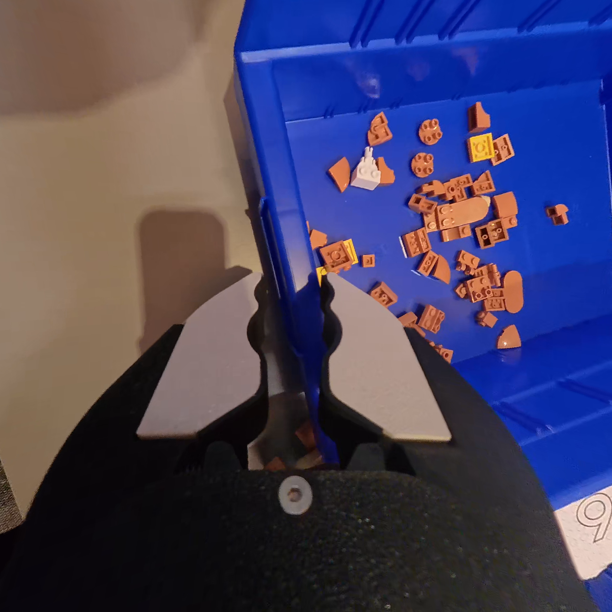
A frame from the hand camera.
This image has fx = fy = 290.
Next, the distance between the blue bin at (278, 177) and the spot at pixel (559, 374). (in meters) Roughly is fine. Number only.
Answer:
0.21
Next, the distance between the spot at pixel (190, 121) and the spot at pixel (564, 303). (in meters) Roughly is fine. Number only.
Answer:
0.30
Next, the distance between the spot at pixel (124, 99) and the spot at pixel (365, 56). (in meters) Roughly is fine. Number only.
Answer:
0.13
